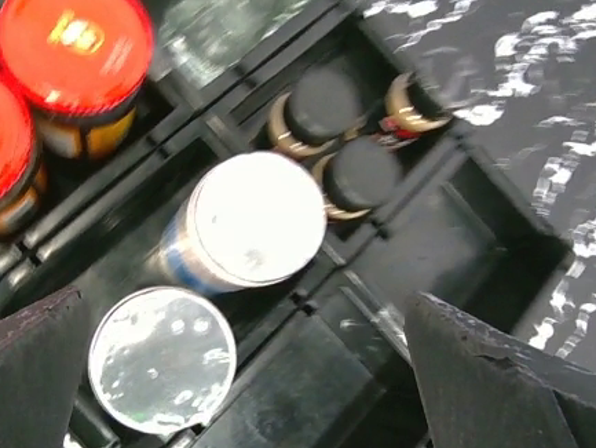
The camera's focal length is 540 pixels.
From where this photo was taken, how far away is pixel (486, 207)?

44.0 cm.

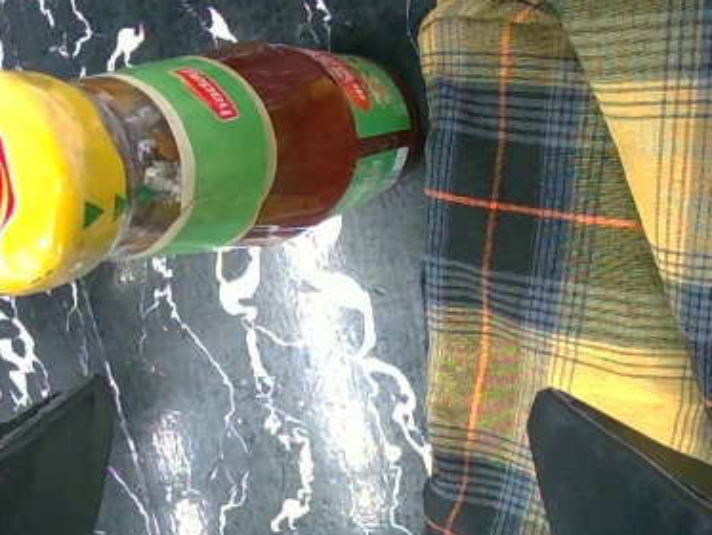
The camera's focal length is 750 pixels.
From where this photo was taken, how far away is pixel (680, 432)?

24.6 cm.

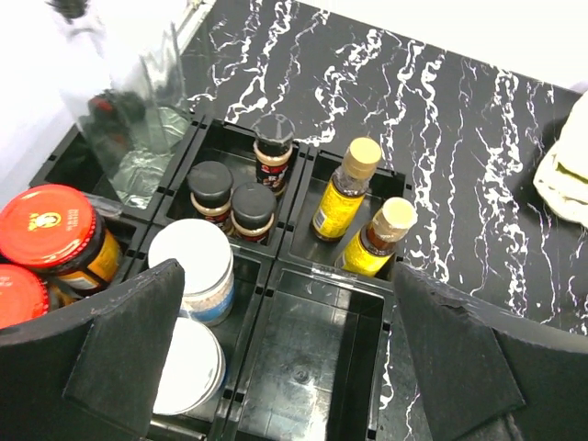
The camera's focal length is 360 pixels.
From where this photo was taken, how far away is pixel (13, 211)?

26.2 cm.

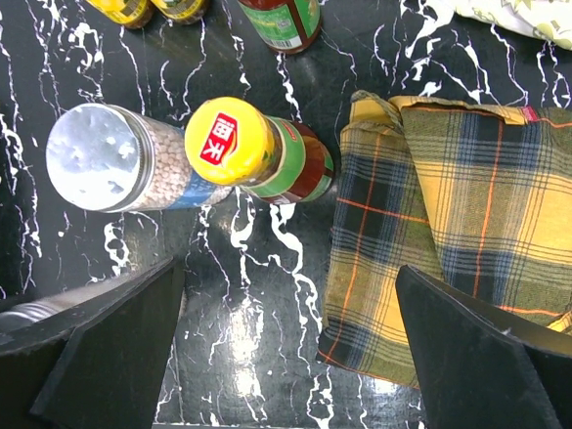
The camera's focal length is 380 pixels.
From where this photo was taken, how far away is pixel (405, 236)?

28.6 cm.

